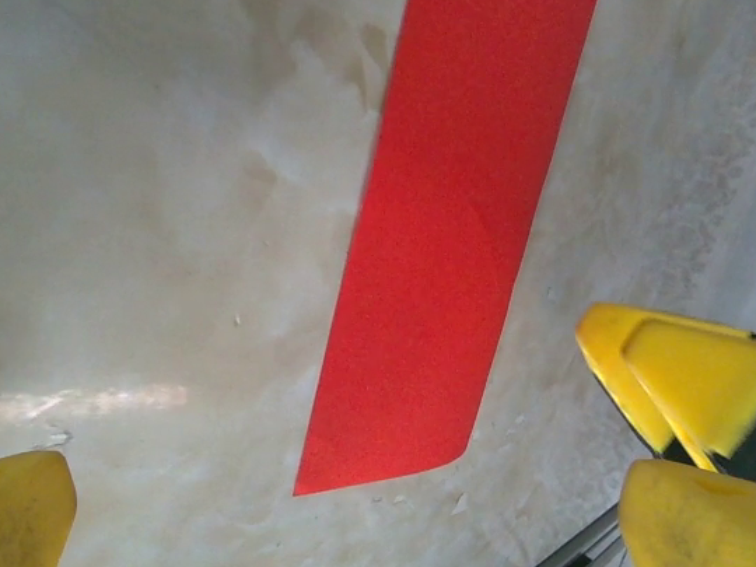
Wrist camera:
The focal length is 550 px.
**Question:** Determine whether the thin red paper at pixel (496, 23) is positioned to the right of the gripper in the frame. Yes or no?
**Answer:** Yes.

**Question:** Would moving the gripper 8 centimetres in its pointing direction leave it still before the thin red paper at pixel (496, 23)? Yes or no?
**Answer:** Yes.

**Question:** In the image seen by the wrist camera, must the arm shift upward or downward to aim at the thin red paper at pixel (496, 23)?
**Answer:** Up.

